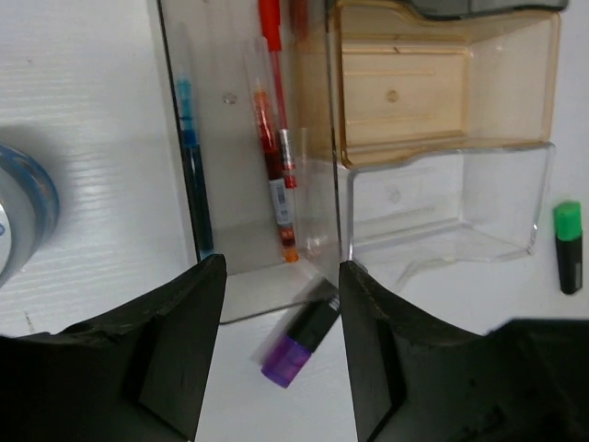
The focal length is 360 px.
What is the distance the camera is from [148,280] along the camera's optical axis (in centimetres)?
22.3

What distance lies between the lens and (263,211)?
0.241m

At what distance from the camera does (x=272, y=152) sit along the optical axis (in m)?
0.227

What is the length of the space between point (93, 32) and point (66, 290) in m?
0.142

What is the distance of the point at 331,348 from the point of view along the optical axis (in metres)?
0.288

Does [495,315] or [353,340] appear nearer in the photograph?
[353,340]

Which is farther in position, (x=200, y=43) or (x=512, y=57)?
(x=512, y=57)

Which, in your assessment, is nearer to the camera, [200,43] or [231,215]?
[200,43]

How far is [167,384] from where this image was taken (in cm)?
8.5

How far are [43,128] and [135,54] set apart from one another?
62 mm

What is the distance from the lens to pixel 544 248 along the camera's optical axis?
36.9cm

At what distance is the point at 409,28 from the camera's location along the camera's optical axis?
0.224m

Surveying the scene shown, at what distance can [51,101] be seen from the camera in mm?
185

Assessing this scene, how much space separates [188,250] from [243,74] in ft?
0.374

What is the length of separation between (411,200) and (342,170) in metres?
0.122

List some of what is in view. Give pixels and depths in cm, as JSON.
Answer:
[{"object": "round blue-white tub", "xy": [18, 216], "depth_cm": 13.6}, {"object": "purple highlighter", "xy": [299, 343], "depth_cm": 25.6}, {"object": "green highlighter", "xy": [568, 247], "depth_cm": 36.3}, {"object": "smoky-brown organiser", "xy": [442, 101], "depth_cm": 27.9}, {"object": "blue pen", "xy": [194, 166], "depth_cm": 21.3}]

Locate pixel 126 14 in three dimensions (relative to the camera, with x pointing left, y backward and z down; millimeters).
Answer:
(89, -190, -112)

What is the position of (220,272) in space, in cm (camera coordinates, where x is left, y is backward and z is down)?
(2.9, -14.1, 1.9)
